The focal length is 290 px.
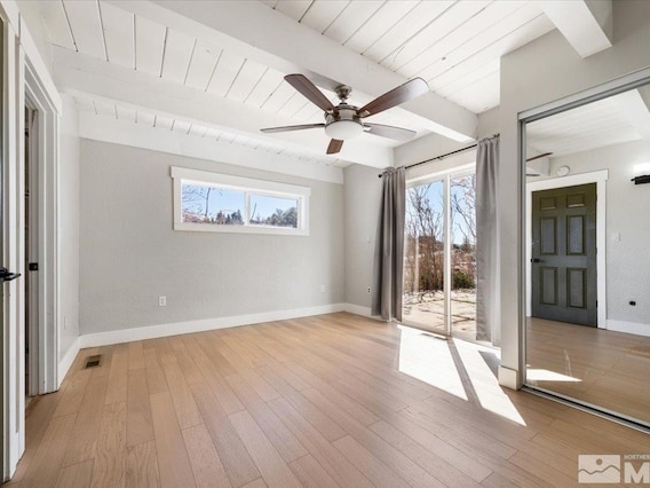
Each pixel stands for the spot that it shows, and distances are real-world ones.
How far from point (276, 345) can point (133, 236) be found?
7.14ft

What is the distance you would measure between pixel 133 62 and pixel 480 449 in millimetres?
3664

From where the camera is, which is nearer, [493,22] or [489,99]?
[493,22]

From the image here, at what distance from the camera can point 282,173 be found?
15.3ft

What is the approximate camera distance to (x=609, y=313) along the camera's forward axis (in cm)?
208

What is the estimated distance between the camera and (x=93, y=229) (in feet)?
10.9

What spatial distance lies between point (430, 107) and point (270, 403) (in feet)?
9.77

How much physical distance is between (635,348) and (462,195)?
7.15 feet

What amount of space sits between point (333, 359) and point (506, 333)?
5.15 feet

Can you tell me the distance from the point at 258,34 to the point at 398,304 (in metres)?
3.61

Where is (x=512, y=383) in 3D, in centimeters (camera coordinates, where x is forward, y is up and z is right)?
(224, -110, 148)

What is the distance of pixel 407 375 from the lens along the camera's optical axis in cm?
253

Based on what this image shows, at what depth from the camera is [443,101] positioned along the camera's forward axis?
116 inches

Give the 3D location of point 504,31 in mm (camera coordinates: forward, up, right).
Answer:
(2051, 1533, 1297)

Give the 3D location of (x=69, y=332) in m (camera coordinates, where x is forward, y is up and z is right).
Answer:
(2.78, -0.84, -2.42)

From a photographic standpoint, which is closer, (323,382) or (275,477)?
(275,477)

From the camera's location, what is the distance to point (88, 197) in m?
3.31

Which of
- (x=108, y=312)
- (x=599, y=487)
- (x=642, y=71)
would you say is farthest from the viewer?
(x=108, y=312)

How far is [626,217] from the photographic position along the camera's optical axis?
1933 mm

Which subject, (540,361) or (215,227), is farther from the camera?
(215,227)

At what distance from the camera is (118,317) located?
11.2 feet

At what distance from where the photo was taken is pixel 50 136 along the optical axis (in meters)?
2.26

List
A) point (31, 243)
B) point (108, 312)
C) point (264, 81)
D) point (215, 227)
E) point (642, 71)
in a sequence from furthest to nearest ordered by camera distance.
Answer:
point (215, 227)
point (108, 312)
point (264, 81)
point (31, 243)
point (642, 71)
